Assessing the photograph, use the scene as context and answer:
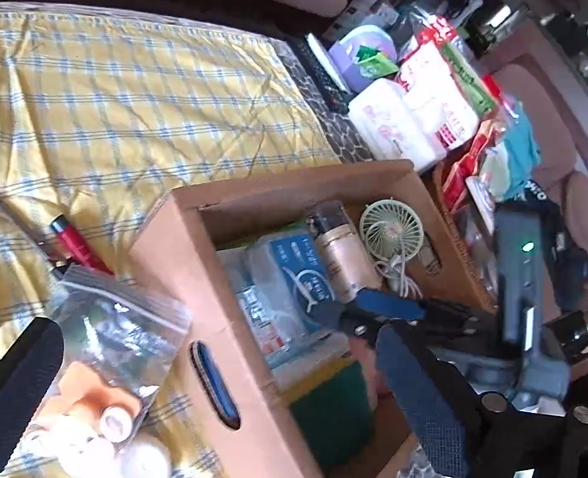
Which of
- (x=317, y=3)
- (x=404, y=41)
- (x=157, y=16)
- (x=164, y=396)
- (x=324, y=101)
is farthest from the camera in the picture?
(x=317, y=3)

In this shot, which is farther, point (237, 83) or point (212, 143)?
point (237, 83)

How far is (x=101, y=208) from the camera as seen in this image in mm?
260

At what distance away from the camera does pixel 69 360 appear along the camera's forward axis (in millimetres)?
180

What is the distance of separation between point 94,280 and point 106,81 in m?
0.23

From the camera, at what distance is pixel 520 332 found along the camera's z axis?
0.591 feet

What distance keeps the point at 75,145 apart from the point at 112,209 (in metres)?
0.07

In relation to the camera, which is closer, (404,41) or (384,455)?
(384,455)

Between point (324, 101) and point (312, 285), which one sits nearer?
point (312, 285)

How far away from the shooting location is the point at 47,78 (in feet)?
0.88

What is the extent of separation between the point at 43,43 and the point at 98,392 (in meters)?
0.33

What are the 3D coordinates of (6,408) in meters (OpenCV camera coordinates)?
(-0.063, 0.041, 0.061)

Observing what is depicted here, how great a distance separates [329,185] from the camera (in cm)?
33.2

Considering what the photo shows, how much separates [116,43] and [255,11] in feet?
2.94

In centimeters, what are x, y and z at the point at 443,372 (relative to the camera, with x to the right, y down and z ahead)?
(4.0, 3.4, 8.7)

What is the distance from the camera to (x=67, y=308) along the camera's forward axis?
0.19m

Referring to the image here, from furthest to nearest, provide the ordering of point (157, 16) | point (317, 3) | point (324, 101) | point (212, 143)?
point (317, 3) > point (324, 101) > point (157, 16) > point (212, 143)

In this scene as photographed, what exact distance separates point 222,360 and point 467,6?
10.766 ft

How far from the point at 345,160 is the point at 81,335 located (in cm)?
45.2

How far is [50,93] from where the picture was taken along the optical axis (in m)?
0.27

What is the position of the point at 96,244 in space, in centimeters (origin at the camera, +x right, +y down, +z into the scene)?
(-14.3, 0.5, 24.6)

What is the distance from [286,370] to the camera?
275 mm

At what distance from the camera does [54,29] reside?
293mm
